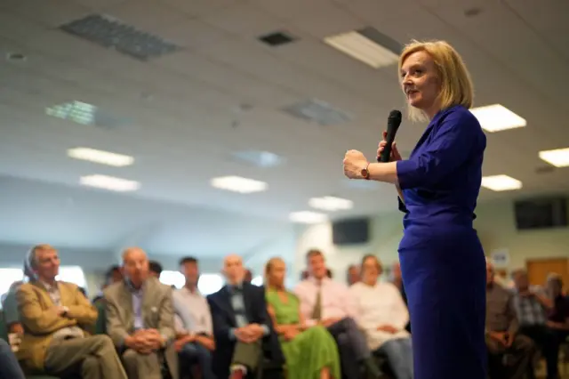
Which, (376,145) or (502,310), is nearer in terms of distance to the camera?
(502,310)

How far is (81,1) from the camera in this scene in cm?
473

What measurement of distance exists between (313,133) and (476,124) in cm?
692

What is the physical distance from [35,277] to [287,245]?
13.2 m

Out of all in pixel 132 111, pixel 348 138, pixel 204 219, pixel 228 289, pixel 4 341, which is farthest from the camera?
pixel 204 219

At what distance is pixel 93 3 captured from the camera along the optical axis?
4758 millimetres

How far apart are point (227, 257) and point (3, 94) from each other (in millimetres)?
3418

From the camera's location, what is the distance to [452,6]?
483 centimetres

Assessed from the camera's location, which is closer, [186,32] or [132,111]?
[186,32]

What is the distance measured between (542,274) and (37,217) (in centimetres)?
995

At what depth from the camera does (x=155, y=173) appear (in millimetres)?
10570

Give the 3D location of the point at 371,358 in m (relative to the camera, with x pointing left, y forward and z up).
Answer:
(-0.65, 4.94, -1.27)

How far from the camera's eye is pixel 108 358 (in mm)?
3523

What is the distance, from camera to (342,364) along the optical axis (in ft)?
15.7

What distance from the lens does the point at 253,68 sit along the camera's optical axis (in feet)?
20.0

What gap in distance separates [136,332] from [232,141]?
505 cm

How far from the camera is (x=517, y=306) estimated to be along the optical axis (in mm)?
7172

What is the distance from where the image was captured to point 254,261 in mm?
17453

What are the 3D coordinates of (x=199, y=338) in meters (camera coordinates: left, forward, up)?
(0.65, 5.02, -1.14)

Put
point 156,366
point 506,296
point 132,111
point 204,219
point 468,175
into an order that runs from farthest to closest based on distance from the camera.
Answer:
point 204,219 > point 132,111 > point 506,296 > point 156,366 > point 468,175

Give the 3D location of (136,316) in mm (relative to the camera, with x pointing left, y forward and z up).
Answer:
(912, 4059, -781)

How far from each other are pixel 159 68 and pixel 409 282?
4960 millimetres

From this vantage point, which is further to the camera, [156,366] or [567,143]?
[567,143]
